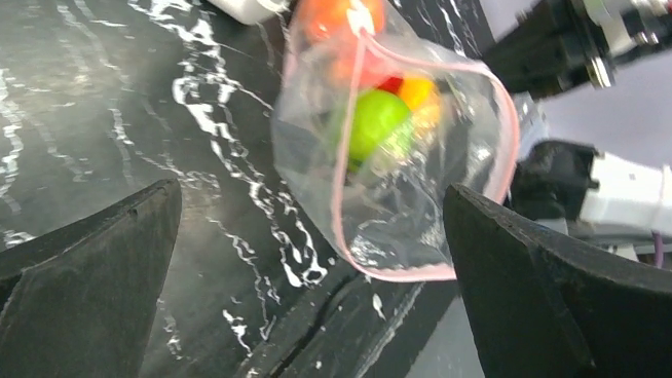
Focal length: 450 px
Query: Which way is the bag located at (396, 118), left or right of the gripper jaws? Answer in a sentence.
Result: To reach the bag, the hand has to go right.
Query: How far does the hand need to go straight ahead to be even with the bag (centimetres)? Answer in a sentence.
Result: Looking down the gripper's axis, the fingertips are behind the bag by 18.6 cm.
